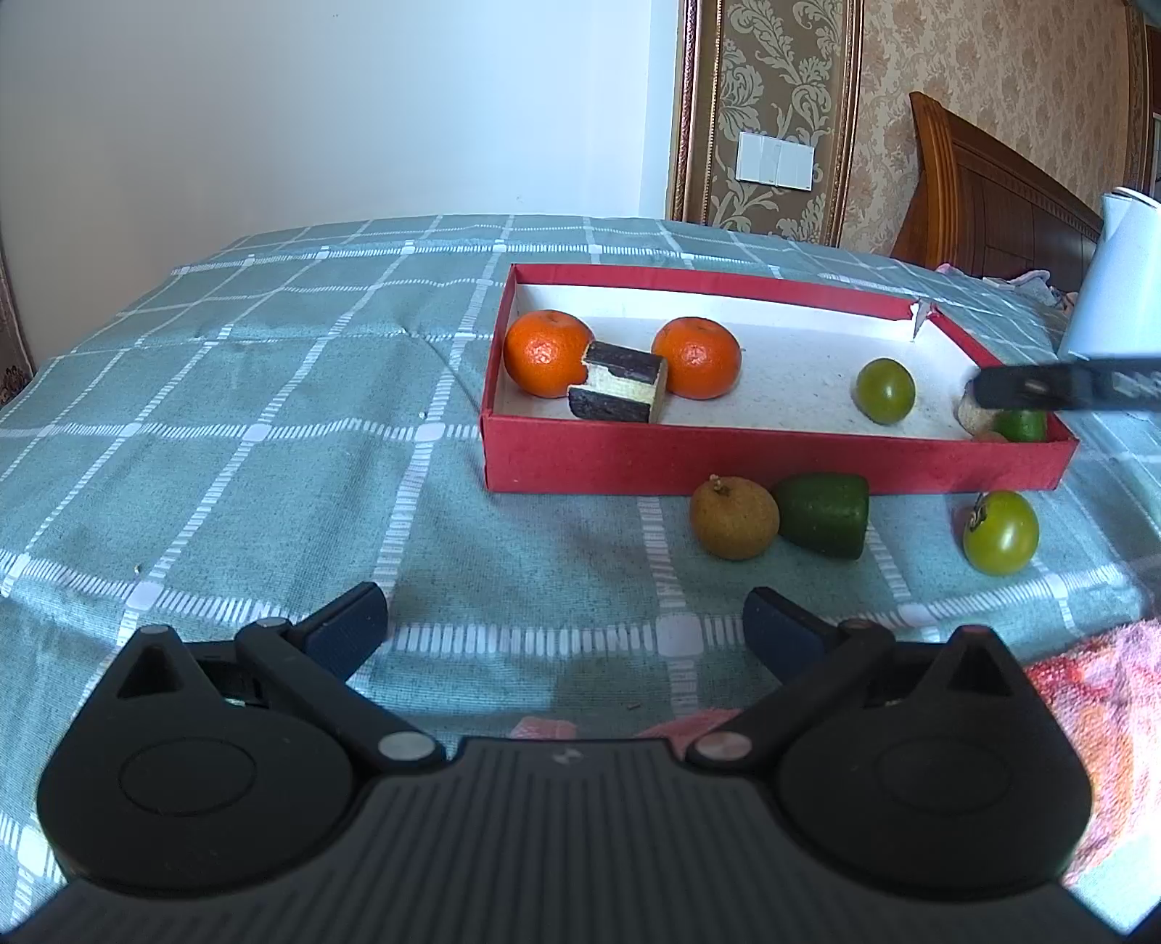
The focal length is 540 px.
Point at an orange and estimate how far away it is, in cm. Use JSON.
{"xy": [546, 346], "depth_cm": 23.6}
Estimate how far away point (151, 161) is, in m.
0.580
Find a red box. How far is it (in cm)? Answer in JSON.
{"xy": [807, 339], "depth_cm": 33.5}
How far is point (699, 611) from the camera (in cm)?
15.9
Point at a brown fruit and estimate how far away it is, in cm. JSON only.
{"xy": [731, 513], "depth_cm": 16.8}
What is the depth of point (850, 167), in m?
0.856
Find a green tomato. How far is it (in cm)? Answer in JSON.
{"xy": [1001, 536], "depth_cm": 15.5}
